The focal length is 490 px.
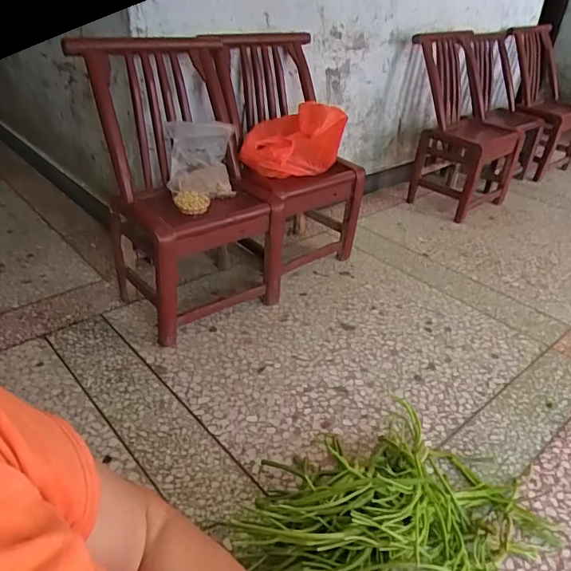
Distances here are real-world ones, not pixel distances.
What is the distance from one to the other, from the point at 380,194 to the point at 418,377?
1281 millimetres

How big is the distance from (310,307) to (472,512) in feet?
2.31

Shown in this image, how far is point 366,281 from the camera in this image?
1.60 metres

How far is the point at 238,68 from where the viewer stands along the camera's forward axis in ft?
4.25

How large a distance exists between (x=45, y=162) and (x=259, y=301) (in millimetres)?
1165

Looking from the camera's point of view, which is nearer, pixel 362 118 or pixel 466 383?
pixel 466 383

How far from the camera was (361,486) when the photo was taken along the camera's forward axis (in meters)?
0.80

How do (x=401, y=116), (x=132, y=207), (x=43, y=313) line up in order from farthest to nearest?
(x=401, y=116) → (x=43, y=313) → (x=132, y=207)

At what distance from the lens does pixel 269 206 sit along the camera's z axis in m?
1.27

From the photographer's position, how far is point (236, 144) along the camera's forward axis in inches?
51.04

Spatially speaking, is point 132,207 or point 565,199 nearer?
point 132,207

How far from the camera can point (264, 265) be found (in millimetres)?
1381

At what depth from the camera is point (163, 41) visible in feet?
4.01

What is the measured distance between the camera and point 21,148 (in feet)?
7.00

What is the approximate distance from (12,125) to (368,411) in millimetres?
1884

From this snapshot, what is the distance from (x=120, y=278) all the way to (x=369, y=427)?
792 mm

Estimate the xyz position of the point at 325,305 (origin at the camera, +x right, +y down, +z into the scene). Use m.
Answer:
(0.120, 0.058, 1.469)

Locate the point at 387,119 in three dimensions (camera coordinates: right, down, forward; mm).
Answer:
(466, -762, 2250)

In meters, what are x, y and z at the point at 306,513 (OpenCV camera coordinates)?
(0.034, 0.367, 0.791)

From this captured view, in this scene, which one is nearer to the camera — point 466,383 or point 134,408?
point 134,408

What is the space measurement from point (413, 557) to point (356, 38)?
1.83m

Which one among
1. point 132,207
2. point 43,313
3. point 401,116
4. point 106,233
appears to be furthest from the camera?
point 401,116

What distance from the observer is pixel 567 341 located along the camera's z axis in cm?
141.2
